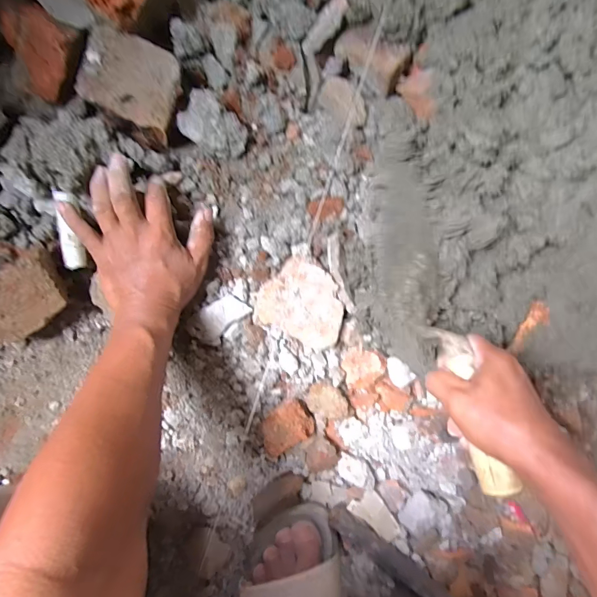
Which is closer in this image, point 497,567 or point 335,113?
point 335,113

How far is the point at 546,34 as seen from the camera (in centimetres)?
38.5

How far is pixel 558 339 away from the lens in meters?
0.405

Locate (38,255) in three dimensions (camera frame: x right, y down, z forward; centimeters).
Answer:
(-23.0, -3.8, 34.0)

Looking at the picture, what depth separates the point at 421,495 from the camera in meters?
0.436

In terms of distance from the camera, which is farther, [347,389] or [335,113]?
[347,389]

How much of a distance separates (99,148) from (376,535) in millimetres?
488

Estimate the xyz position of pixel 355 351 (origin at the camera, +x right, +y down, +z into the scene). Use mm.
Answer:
(64, 59, 429)

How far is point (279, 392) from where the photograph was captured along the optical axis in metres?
0.429

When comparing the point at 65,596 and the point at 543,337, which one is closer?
the point at 65,596

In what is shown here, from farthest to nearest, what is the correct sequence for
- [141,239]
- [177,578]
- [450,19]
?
[177,578], [450,19], [141,239]

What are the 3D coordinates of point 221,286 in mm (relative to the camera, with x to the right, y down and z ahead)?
(-83, -13, 413)

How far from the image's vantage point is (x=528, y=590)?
1.445 feet

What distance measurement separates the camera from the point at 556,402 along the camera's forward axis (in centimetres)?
43.5

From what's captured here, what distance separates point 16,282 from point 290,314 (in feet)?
0.810

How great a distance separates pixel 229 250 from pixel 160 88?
164 millimetres

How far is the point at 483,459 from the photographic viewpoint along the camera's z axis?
0.308 meters

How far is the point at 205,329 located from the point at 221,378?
59 mm

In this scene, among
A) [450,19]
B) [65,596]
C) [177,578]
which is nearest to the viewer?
[65,596]

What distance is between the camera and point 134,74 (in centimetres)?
35.0

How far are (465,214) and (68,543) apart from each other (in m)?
0.400

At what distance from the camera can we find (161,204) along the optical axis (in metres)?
0.356

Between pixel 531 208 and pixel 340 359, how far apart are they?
25.0 cm
